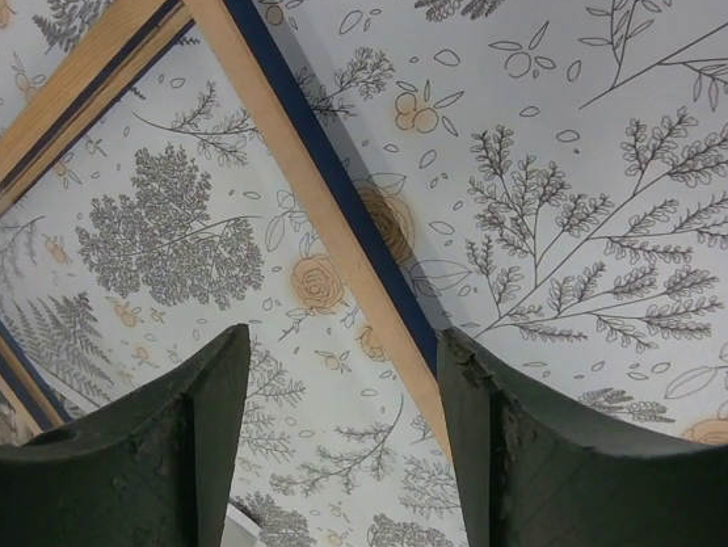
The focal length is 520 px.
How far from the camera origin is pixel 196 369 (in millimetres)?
108

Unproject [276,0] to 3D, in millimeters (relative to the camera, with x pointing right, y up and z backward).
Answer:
(-34, 104, -195)

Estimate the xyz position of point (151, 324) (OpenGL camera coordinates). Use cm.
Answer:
(-12.7, -3.1, -30.3)

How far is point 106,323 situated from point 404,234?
0.704 feet

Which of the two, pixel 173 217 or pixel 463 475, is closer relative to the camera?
pixel 463 475

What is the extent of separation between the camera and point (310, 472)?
0.985 feet

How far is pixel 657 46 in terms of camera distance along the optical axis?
156 mm

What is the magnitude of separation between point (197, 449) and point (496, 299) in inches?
5.68

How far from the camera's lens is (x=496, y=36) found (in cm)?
17.2

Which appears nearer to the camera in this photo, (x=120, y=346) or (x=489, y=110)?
(x=489, y=110)

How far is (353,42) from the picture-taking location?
19.1cm

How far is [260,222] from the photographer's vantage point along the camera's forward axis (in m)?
0.241

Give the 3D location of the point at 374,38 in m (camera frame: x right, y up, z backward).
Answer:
(0.004, 0.085, -0.187)

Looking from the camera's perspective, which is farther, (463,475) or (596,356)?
(596,356)

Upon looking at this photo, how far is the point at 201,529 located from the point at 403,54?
6.39 inches

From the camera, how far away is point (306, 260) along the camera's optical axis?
23.9 centimetres

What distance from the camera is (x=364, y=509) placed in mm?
295

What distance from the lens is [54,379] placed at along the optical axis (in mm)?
374

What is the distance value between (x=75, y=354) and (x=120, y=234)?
0.402 ft

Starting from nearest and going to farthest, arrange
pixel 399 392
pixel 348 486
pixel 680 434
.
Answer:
pixel 680 434
pixel 399 392
pixel 348 486

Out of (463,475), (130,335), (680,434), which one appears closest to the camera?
(463,475)

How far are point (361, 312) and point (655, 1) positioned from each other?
0.516 ft

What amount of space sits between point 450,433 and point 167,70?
7.71 inches
